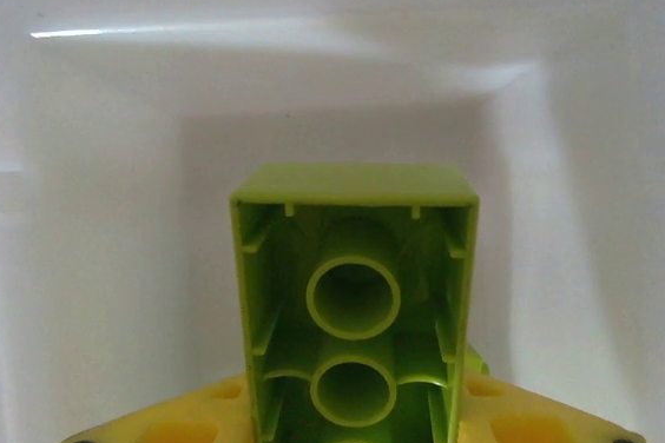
[request] Find: distance between gripper tips and the green brick near (354, 284). I need it in millimeters.
[reply] 26 mm.
